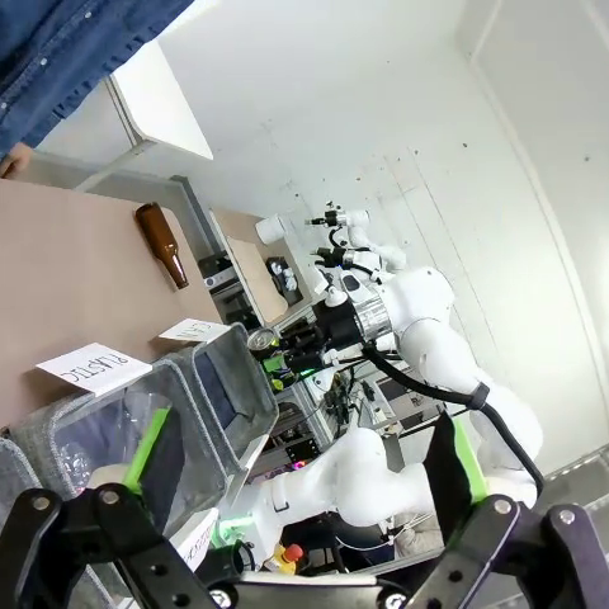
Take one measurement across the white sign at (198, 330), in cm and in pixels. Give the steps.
Real size: about 10.1 cm
Edge pixels: (169, 328), (224, 332)
Size in the image = sqrt((224 - 169)^2 + (332 - 328)^2) = 55 px
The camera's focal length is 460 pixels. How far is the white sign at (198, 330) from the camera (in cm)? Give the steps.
Depth = focal length * real size / size in the image = 460 * 10.1 / 55 = 84.5 cm
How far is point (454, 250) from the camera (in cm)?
312.0
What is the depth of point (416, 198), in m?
3.121
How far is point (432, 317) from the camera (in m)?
0.760
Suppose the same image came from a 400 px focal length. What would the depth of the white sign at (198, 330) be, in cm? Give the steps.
Depth = focal length * real size / size in the image = 400 * 10.1 / 55 = 73.5 cm
